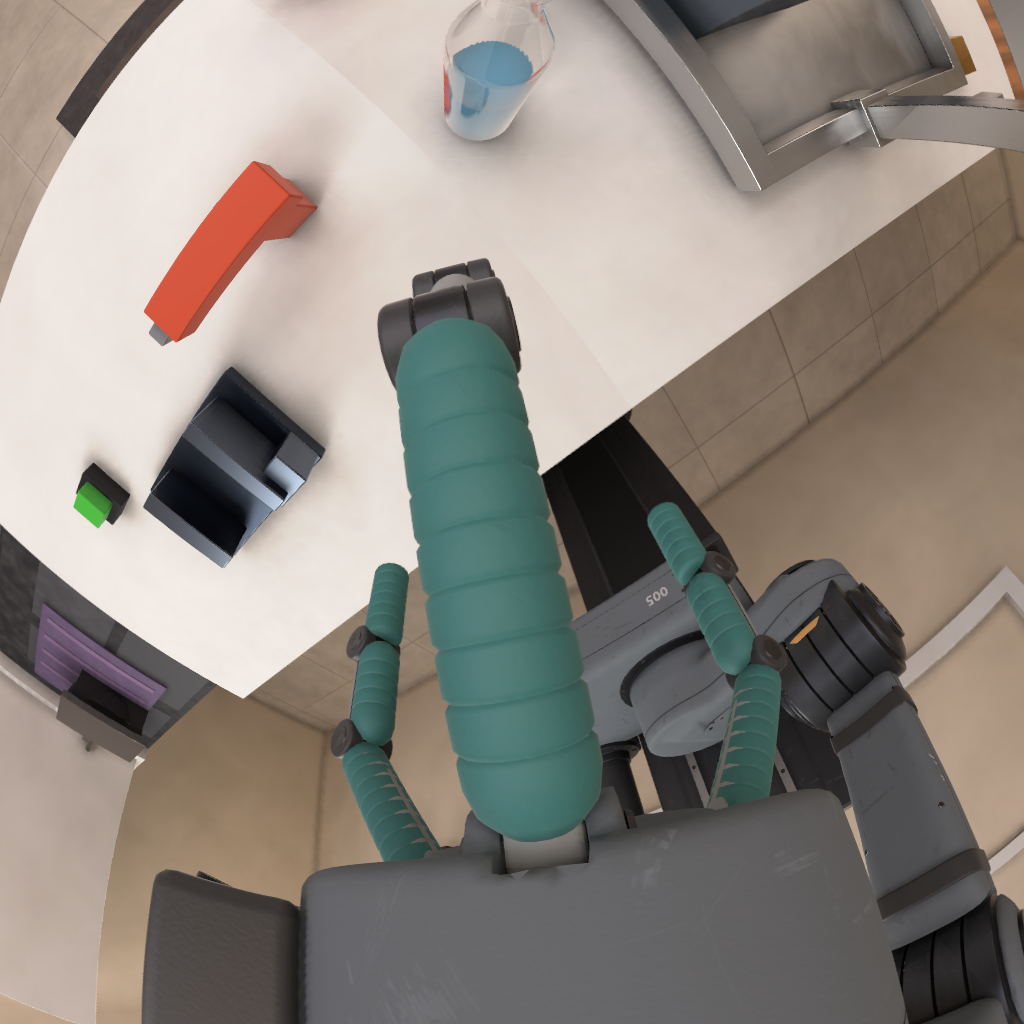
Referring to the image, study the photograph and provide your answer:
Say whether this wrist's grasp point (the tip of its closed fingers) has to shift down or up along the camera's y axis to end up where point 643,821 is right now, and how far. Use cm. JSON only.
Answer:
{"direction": "down", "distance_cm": 5.8}

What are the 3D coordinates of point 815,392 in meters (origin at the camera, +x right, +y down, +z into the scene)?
(1.234, -0.486, 1.512)

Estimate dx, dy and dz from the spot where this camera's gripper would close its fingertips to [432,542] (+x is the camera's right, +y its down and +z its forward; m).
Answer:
(-0.007, 0.016, -0.130)

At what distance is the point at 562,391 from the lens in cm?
45.9

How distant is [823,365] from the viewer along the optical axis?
4.735 ft

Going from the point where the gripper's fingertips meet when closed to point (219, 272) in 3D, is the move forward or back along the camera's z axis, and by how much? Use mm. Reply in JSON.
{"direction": "forward", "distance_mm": 78}

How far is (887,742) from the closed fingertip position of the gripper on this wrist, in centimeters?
29.6

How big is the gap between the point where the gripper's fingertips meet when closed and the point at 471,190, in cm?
31.4

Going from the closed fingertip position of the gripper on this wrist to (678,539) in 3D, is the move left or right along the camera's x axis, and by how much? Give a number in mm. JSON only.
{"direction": "right", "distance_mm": 67}

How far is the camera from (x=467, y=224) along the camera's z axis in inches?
13.74

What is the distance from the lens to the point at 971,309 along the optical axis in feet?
3.851

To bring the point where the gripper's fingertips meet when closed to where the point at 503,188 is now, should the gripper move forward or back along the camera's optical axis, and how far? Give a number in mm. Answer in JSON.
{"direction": "forward", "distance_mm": 157}

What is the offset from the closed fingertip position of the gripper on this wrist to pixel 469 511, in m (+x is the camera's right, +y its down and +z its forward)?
(-0.003, 0.013, -0.131)

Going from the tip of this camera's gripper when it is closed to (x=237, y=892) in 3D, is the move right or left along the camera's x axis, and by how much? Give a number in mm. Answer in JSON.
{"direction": "left", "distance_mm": 36}

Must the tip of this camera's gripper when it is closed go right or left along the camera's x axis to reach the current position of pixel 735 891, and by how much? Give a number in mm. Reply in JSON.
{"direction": "right", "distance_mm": 22}

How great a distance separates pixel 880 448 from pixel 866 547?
43.9 cm

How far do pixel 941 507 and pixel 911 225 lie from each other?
120.3 centimetres

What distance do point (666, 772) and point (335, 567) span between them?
0.506m

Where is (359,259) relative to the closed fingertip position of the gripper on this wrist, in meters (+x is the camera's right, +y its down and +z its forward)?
(-0.138, -0.217, 0.177)

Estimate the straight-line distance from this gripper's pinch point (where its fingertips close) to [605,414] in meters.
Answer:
0.336
